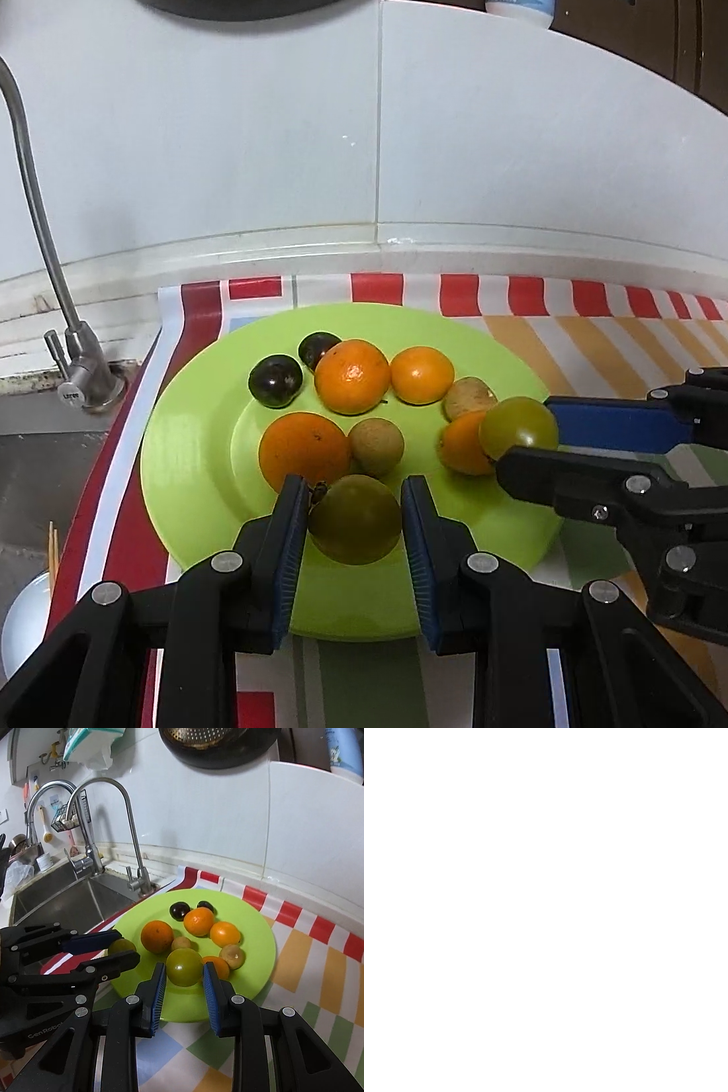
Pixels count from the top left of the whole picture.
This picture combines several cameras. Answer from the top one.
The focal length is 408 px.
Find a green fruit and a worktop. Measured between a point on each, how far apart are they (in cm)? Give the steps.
Green fruit: at (355, 519), depth ~ 11.0 cm
Worktop: at (655, 358), depth ~ 27.9 cm
Difference in the image plane ~ 26.6 cm
Depth difference = 27.9 - 11.0 = 16.9 cm
Total distance = sqrt(difference in the image plane**2 + depth difference**2) = sqrt(26.6**2 + 16.9**2) = 31.5 cm
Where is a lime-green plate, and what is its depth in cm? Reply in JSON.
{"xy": [200, 463], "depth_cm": 18.5}
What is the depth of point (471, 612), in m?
0.068
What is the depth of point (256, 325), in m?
0.263
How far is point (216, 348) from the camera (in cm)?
24.4
